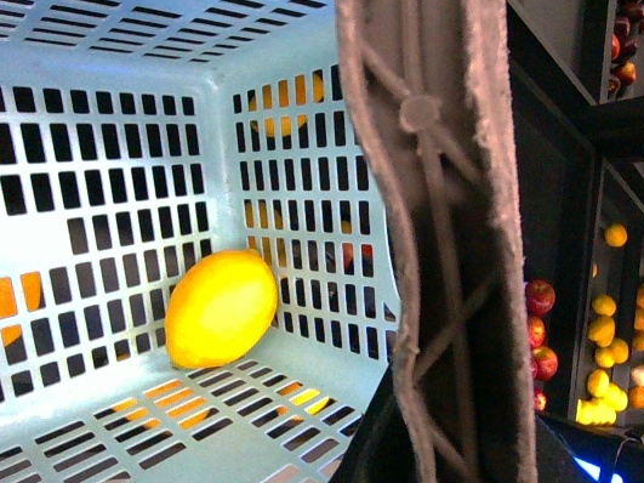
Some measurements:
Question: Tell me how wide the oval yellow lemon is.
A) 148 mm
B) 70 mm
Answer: B

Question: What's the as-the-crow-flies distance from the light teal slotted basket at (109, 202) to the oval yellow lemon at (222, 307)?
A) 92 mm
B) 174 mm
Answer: A

